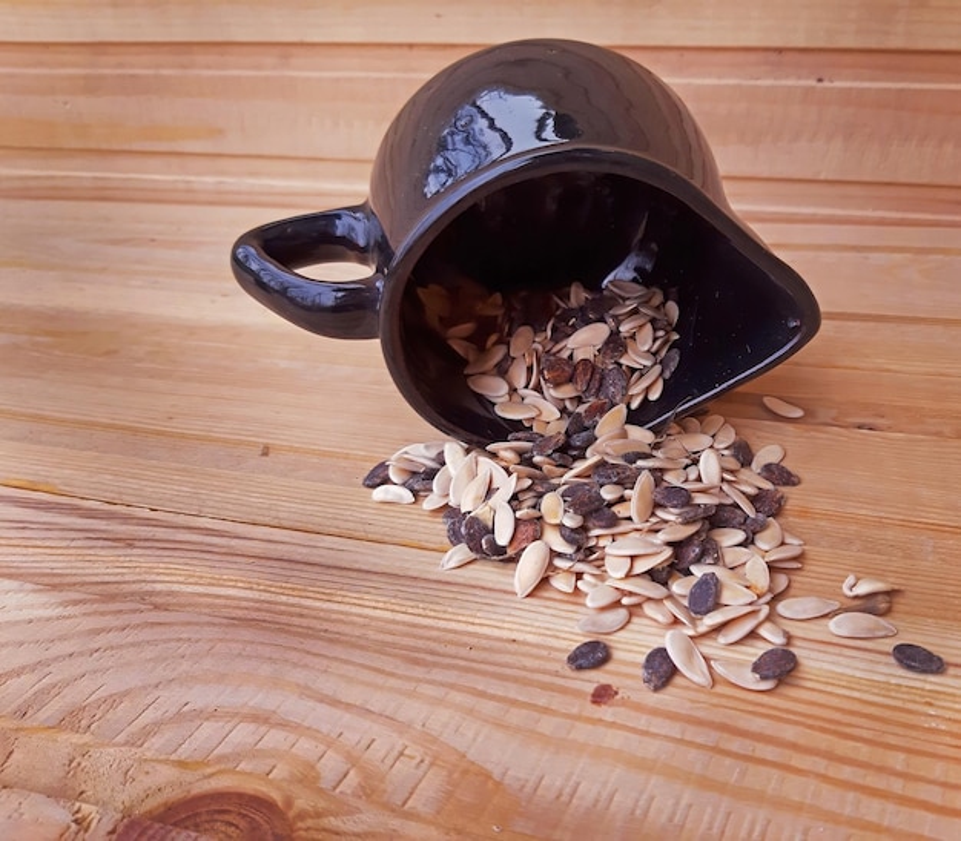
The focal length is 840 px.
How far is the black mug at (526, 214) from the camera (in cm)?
18.7
